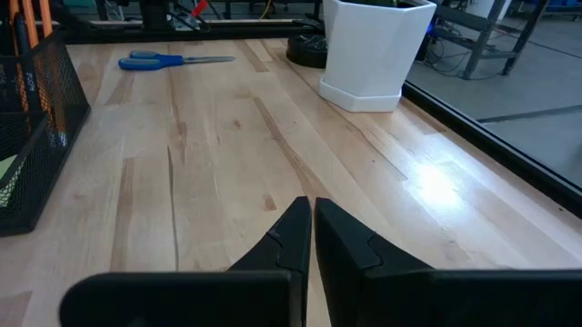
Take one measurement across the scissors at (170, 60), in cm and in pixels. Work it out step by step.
Physical size ≈ 18.8 cm
Opposite edges: (119, 60), (232, 60)
Size in the image = 232 − 119 = 113 px
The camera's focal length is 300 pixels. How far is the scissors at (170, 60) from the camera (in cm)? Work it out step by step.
Depth = focal length × physical size / size in the image = 300 × 18.8 / 113 = 49.9 cm
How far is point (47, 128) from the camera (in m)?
0.261
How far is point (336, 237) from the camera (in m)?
0.074
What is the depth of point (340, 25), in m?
0.362
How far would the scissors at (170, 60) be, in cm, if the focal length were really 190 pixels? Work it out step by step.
Depth = focal length × physical size / size in the image = 190 × 18.8 / 113 = 31.6 cm
